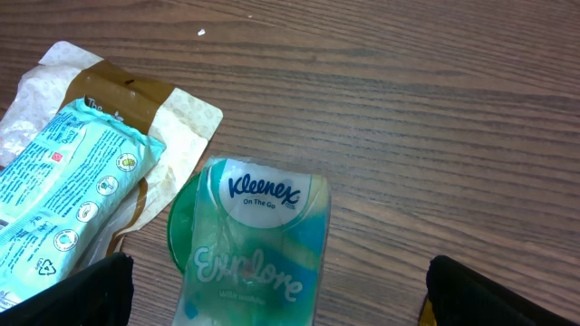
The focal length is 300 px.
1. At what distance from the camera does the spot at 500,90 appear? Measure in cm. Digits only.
23.0
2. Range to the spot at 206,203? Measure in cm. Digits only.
11.5
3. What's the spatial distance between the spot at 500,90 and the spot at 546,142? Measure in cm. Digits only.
5.2
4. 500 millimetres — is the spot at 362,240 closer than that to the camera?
Yes
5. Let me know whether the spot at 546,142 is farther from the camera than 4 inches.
Yes
